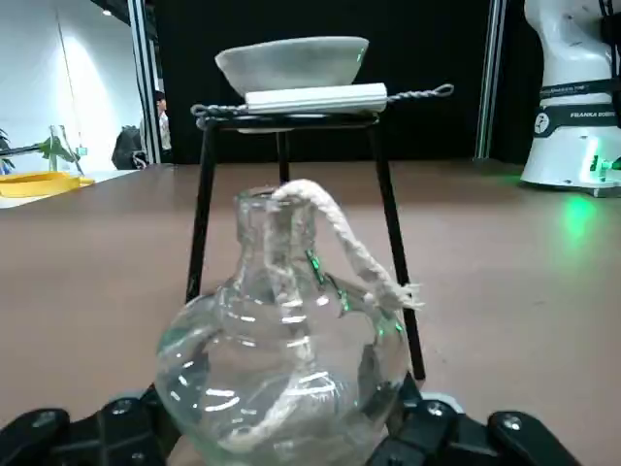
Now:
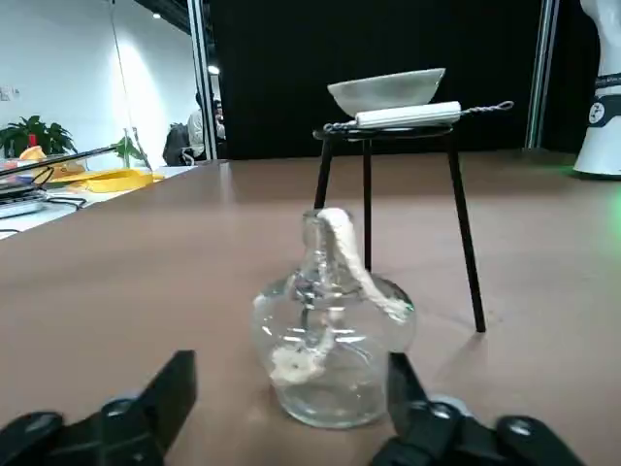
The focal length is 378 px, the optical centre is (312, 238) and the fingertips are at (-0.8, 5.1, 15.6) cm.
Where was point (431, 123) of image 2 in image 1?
[349, 111]
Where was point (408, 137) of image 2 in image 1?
[320, 127]
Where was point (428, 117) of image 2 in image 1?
[345, 102]
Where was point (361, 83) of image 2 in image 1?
[255, 50]
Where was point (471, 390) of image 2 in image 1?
out of view
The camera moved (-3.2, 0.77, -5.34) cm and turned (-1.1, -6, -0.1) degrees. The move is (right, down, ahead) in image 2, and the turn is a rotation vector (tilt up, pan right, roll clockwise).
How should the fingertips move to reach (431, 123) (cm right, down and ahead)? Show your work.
Match in image 1: (349, 111)
Lens distortion: small
Without the rotation = (349, 111) rotated by (1.1, 6, 0.1) degrees = (390, 101)
Shift in x = 390 - 431 = -41 px
Pixels from centre = 390 - 312 = 78 px
Depth = (focal length · move right - pixels from centre · move ahead) / shift = (378 · (-3.2) - 78 · (-5.34)) / (-41) = (-1209.6 - (-416.52)) / (-41) = -793.08 / (-41) = 19.3 cm
Right of the camera = (x - centre x) · depth / focal length = (431 - 312) · 19.3 / 378 = 6.1 cm
Down from the camera = (y - centre y) · depth / focal length = (123 - 238) · 19.3 / 378 = -5.9 cm
Offset = (right, down, depth) - fingertips = (6.1, -5.9, 19.3) - (-0.8, 5.1, 15.6) = (6.9, -11.0, 3.7) cm
Between the fingers? no
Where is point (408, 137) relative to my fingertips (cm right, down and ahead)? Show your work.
Match in image 1: (320, 127)
Lens distortion: small
Without the rotation = (320, 127) rotated by (1.1, 6, 0.1) degrees = (360, 118)
Shift in x = 360 - 408 = -48 px
Pixels from centre = 360 - 312 = 48 px
Depth = (focal length · move right - pixels from centre · move ahead) / shift = (378 · (-3.2) - 48 · (-5.34)) / (-48) = (-1209.6 - (-256.32)) / (-48) = -953.28 / (-48) = 19.9 cm
Right of the camera = (x - centre x) · depth / focal length = (408 - 312) · 19.9 / 378 = 5.1 cm
Down from the camera = (y - centre y) · depth / focal length = (137 - 238) · 19.9 / 378 = -5.3 cm
Offset = (right, down, depth) - fingertips = (5.1, -5.3, 19.9) - (-0.8, 5.1, 15.6) = (5.9, -10.4, 4.3) cm
Between the fingers? no
